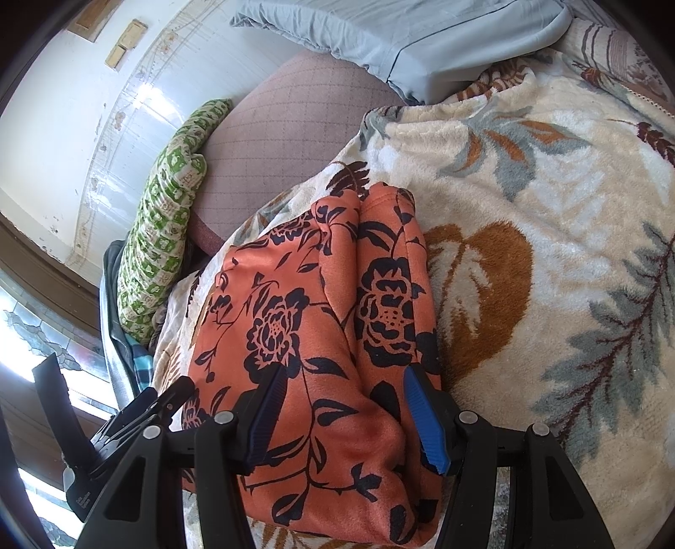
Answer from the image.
1. Along the viewing direction, how far away is the spot at pixel (440, 217)?
Roughly 19.2 cm.
2. Compare the depth of the spot at pixel (270, 125) and the spot at pixel (553, 216). Which is farther?
The spot at pixel (270, 125) is the more distant one.
3. what depth is the spot at pixel (352, 303) at
The spot at pixel (352, 303) sits about 14.5 cm away.
4. Please tell me the depth of the spot at pixel (400, 449) as seen from the camera.
I'd estimate 9.8 cm.
